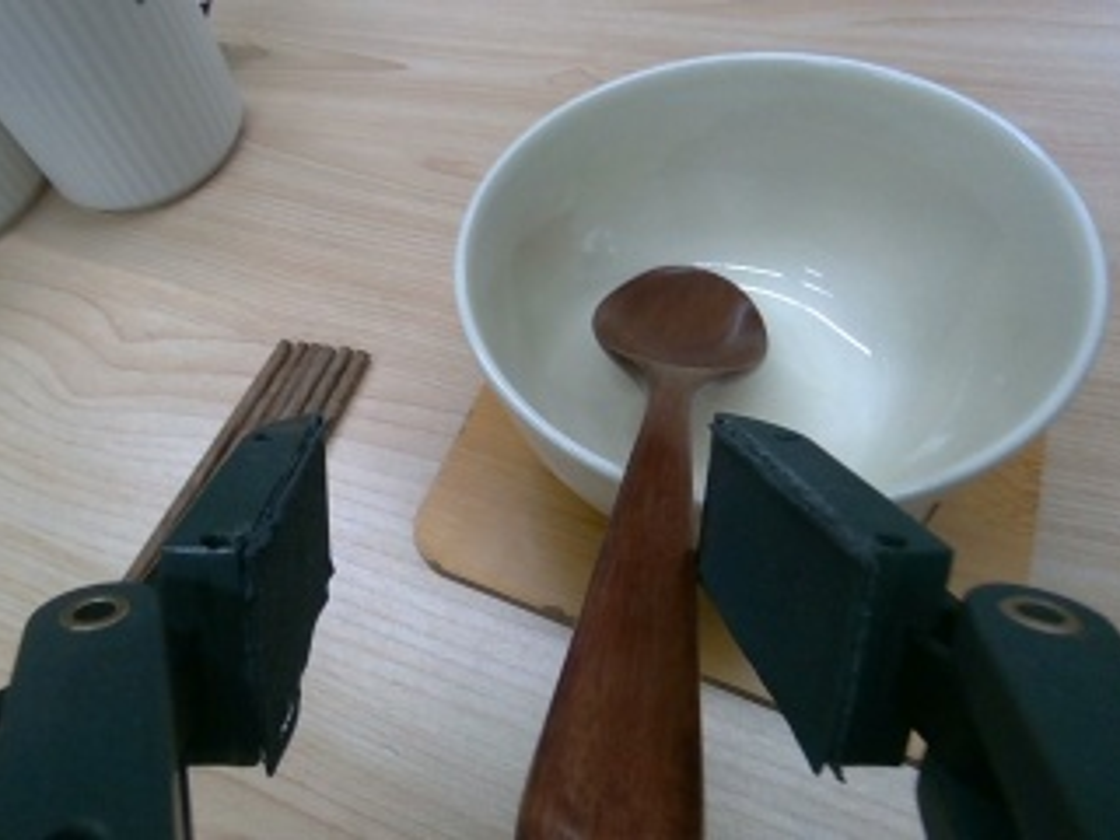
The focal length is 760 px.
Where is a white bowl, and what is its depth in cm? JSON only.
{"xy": [803, 173], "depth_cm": 19.1}
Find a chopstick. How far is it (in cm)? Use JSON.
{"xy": [309, 376], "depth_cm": 23.8}
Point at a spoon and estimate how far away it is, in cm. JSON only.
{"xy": [680, 323], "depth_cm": 19.9}
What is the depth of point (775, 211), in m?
0.200
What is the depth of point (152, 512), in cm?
22.8
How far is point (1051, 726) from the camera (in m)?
0.053
